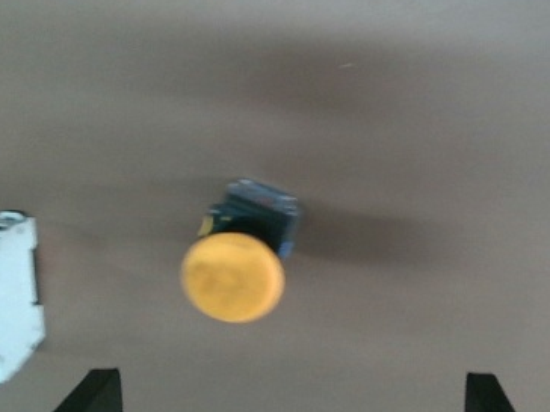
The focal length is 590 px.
### How far apart, point to point, are the point at (x=191, y=38) and the point at (x=135, y=338)? (in metres)
0.171 metres

### Judging by depth only, is the point at (x=105, y=98) nearer to the viewer than the point at (x=50, y=378)? (yes/no)
yes

### I need to know if the point at (x=135, y=338) is closer than 0.7 metres to the camera. (yes/no)
yes

